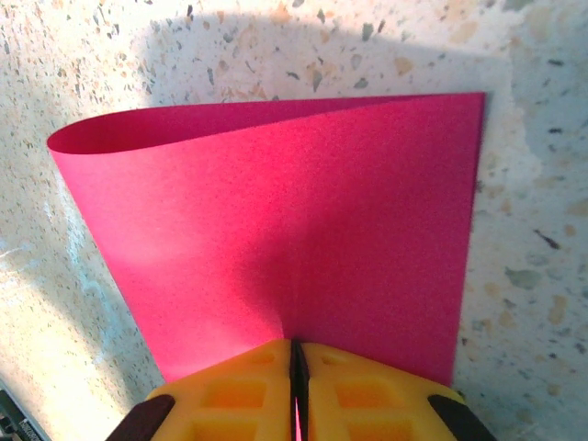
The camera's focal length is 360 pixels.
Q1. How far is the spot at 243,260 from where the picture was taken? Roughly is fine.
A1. 83 millimeters

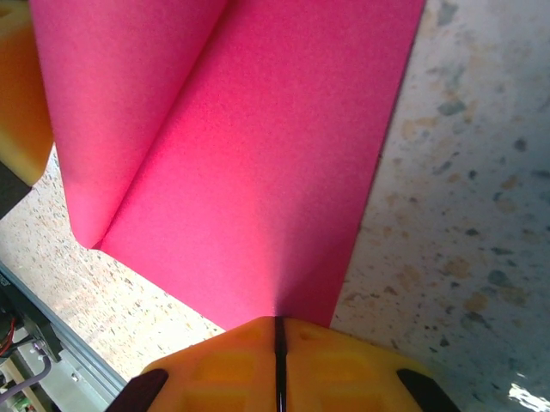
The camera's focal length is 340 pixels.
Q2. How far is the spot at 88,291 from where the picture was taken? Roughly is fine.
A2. 199 millimeters

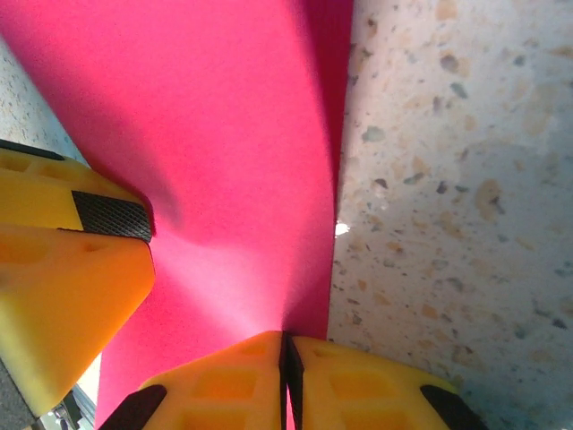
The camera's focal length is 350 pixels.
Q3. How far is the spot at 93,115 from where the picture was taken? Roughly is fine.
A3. 114 millimeters

